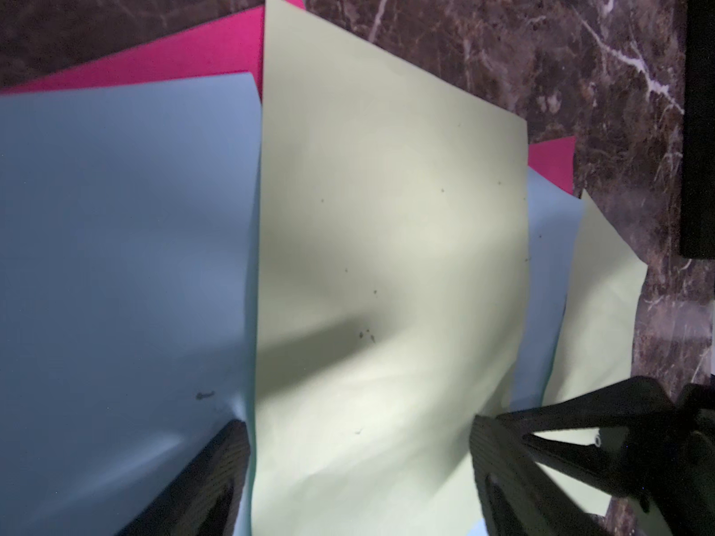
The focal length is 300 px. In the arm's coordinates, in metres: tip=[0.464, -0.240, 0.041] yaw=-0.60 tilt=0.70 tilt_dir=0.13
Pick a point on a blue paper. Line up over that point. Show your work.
Blue paper: pixel (96, 233)
Going straight down, the gripper lands at: (329, 405)
Error right in the picture ≈ -0.065 m
Error up in the picture ≈ 0.058 m
Picture right, in the arm's axes = (cos(yaw), sin(yaw)) = (cos(-0.60), sin(-0.60)) = (0.825, -0.565)
Picture up, in the arm's axes = (-sin(yaw), cos(yaw)) = (0.565, 0.825)
Move = error right * picture right + error up * picture up = -0.065 * (0.825, -0.565) + 0.058 * (0.565, 0.825) = (-0.021, 0.085) m
Target = tip + move = (0.464, -0.240) + (-0.021, 0.085) = (0.443, -0.155) m
Length of the move = sqrt((-0.021)^2 + 0.085^2) = 0.088 m
Already lined up (within 0.02 m)? 0.088 >= 0.02, so no
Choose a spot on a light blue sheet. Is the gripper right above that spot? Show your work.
Light blue sheet: pixel (555, 211)
Going straight down, the gripper lands at: (329, 405)
Error right in the picture ≈ 0.162 m
Error up in the picture ≈ 0.077 m
Picture right, in the arm's axes = (cos(yaw), sin(yaw)) = (cos(-0.60), sin(-0.60)) = (0.825, -0.565)
Picture up, in the arm's axes = (-sin(yaw), cos(yaw)) = (0.565, 0.825)
Move = error right * picture right + error up * picture up = 0.162 * (0.825, -0.565) + 0.077 * (0.565, 0.825) = (0.177, -0.028) m
Target = tip + move = (0.464, -0.240) + (0.177, -0.028) = (0.641, -0.268) m
Length of the move = sqrt(0.177^2 + (-0.028)^2) = 0.179 m
Lined up (within 0.02 m)? 0.179 >= 0.02, so no
